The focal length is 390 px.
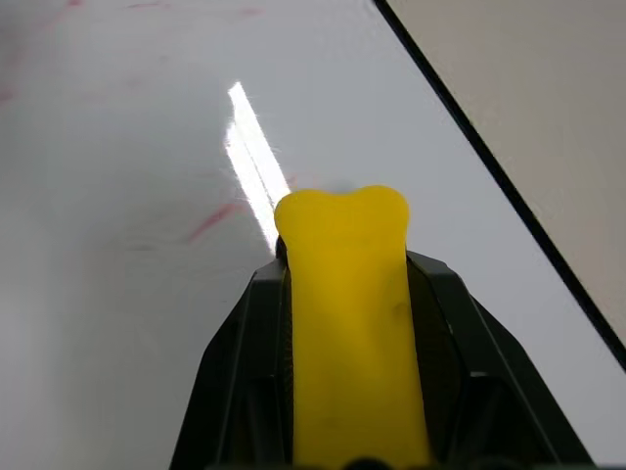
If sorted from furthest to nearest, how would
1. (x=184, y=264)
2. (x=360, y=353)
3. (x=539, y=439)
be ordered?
(x=184, y=264) → (x=360, y=353) → (x=539, y=439)

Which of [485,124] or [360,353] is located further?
[485,124]

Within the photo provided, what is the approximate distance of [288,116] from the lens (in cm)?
12.9

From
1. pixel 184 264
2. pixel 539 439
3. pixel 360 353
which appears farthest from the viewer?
pixel 184 264

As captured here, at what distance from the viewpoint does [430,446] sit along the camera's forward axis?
70 millimetres

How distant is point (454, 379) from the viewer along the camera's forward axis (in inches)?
2.47

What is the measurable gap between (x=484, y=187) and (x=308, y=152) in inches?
2.20

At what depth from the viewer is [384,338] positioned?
0.08 meters

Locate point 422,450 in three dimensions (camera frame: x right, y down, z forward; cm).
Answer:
(2.1, 4.0, 7.1)

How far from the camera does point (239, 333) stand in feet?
0.22

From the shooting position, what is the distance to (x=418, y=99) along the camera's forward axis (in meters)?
0.13

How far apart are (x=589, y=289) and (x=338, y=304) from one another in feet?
0.26

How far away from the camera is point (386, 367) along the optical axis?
3.03 inches

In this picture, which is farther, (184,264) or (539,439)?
(184,264)

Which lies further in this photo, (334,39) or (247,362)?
(334,39)

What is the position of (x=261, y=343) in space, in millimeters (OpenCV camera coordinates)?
(-8, 18, 64)

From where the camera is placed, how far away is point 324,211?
0.09 meters

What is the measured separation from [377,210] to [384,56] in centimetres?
7.2

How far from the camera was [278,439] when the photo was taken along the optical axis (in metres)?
0.06

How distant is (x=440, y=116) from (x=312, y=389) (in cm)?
9.7

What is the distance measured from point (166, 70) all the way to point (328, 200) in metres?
0.08

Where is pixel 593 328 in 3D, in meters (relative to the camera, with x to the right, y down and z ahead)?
(0.079, 0.026, 0.105)

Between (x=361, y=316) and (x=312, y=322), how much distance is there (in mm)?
10
